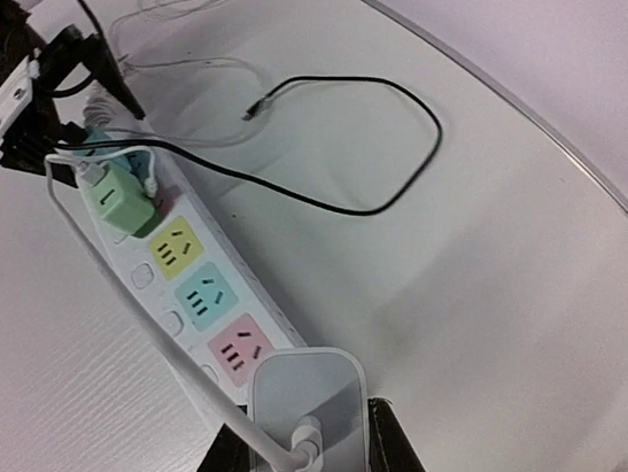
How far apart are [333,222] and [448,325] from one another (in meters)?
0.112

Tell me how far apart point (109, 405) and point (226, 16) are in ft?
1.341

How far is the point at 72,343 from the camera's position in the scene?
0.884ft

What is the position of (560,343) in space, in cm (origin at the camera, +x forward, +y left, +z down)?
(24.2, -17.9, 8.0)

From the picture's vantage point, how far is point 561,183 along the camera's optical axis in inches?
11.35

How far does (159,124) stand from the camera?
0.342 m

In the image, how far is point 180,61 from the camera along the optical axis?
37.3 centimetres

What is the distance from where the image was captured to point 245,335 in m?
0.228

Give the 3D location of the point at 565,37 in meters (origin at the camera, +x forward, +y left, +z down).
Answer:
(0.246, -0.204, -0.158)

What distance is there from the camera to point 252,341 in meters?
0.227

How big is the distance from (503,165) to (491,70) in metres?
0.116

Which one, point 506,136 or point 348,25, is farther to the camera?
point 348,25

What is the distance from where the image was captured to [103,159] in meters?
0.233

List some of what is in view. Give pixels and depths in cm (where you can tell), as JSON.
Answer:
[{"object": "loose black cable", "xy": [419, 171]}, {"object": "white plug", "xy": [307, 388], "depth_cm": 9.0}]

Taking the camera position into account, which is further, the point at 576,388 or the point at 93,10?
the point at 93,10

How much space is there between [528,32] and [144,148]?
1.096 feet

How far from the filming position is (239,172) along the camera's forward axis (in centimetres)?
31.3
